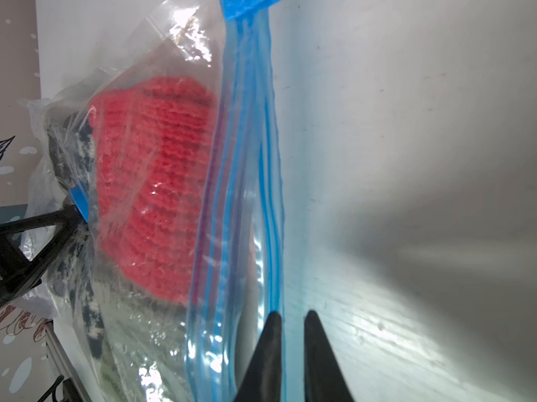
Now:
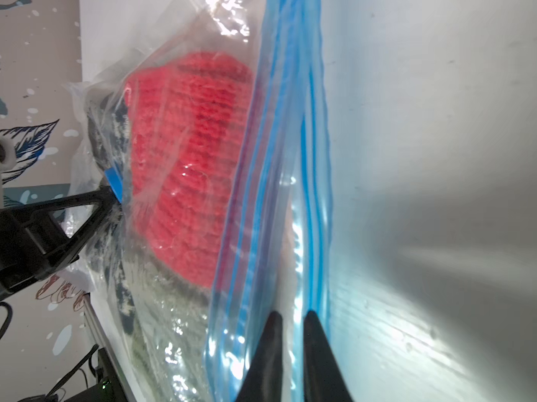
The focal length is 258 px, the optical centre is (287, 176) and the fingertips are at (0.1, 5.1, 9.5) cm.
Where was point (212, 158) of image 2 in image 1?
[178, 177]
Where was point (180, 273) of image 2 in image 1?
[149, 290]
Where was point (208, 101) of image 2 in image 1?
[173, 124]
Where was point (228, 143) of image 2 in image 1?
[194, 163]
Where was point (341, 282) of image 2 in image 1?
[302, 286]
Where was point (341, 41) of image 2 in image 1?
[293, 69]
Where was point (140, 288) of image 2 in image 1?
[112, 307]
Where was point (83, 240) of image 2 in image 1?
[45, 263]
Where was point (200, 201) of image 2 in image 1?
[167, 218]
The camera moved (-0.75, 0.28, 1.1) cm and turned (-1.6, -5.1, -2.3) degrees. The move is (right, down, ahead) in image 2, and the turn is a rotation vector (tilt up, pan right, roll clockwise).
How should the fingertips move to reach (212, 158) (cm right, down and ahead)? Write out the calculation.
In image 1: (178, 177)
Lens distortion: small
Without the rotation = (178, 177) rotated by (1.6, 5.1, 2.3) degrees = (204, 166)
Parallax in x = 204 - 212 = -8 px, too small to triangulate
Depth by eye ≈ 12.8 cm
Right of the camera = (x - centre x) * depth / focal length = (212 - 287) * 12.8 / 258 = -3.7 cm
Down from the camera = (y - centre y) * depth / focal length = (158 - 176) * 12.8 / 258 = -0.9 cm
Offset = (right, down, depth) - fingertips = (-3.7, -0.9, 12.8) - (0.1, 5.1, 9.5) = (-3.8, -6.0, 3.3) cm
Is that point where the fingertips would close? no
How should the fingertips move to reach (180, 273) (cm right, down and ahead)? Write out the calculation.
In image 1: (149, 290)
Lens distortion: small
Without the rotation = (149, 290) rotated by (1.6, 5.1, 2.3) degrees = (175, 272)
Parallax in x = 175 - 180 = -5 px, too small to triangulate
Depth by eye ≈ 14.9 cm
Right of the camera ≈ -6.2 cm
Down from the camera ≈ 5.2 cm
Offset = (right, down, depth) - fingertips = (-6.2, 5.2, 14.9) - (0.1, 5.1, 9.5) = (-6.3, 0.1, 5.4) cm
Is that point where the fingertips would close? no
